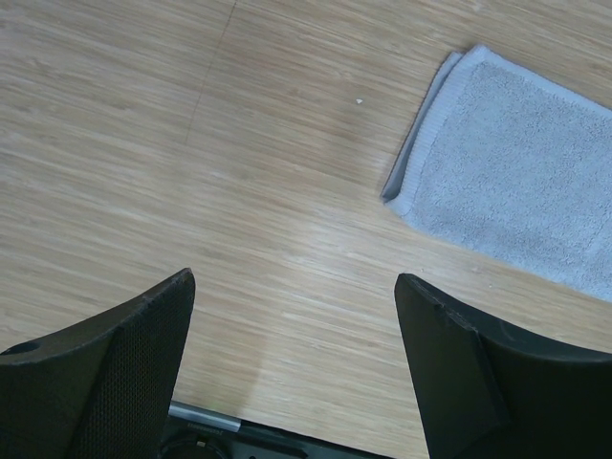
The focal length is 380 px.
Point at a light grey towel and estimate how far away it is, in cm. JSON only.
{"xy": [502, 171], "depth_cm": 27.5}
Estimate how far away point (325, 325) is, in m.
0.32
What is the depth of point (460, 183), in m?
0.28
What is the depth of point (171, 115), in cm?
27.0
